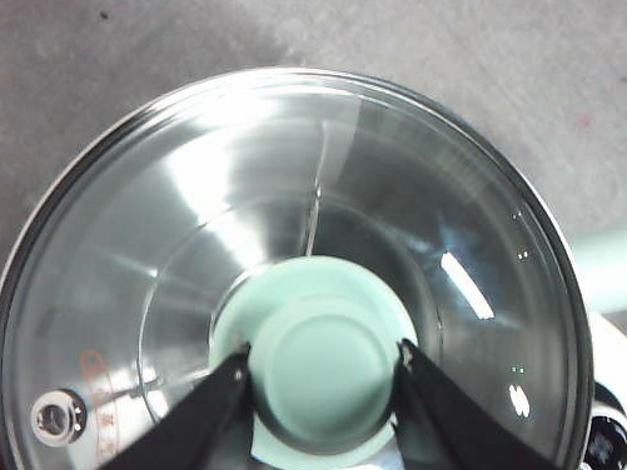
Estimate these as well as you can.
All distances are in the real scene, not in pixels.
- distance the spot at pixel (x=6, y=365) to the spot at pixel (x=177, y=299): 4.6cm
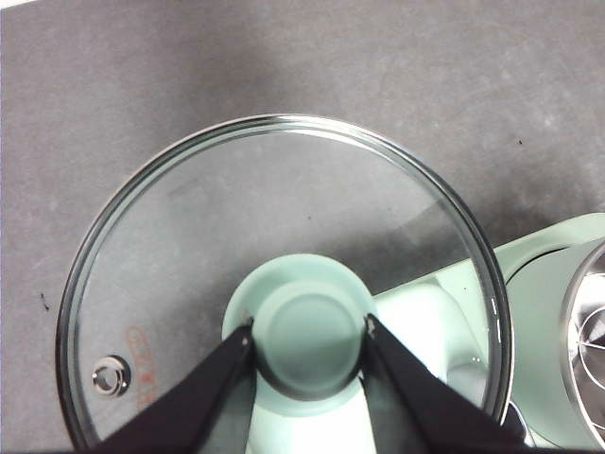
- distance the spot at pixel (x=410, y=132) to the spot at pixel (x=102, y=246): 33.3cm
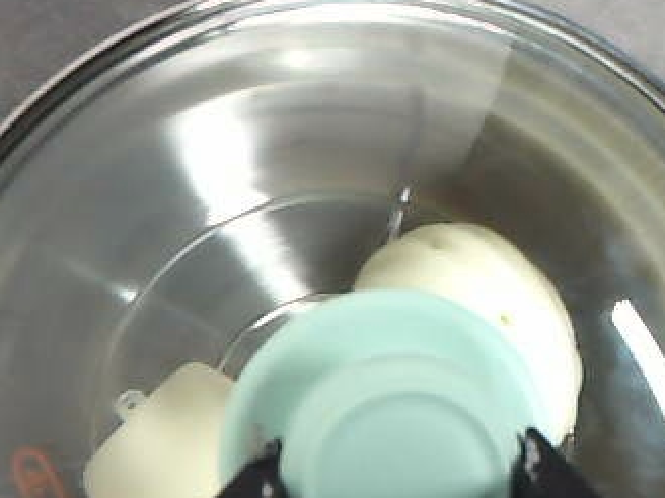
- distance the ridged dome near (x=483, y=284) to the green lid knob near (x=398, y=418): 7.2cm
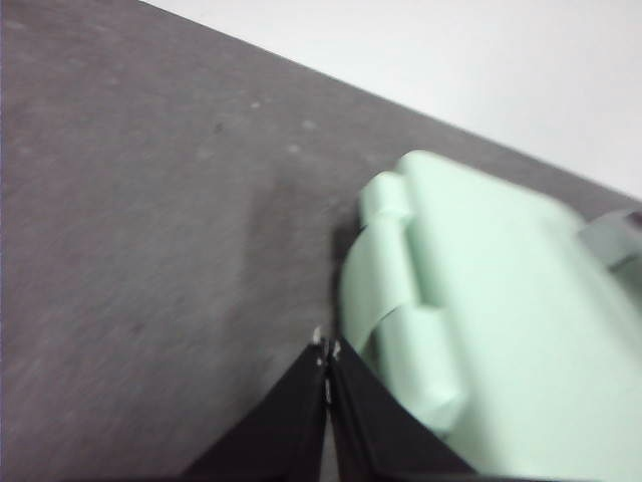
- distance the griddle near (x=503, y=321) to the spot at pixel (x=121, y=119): 33.5cm
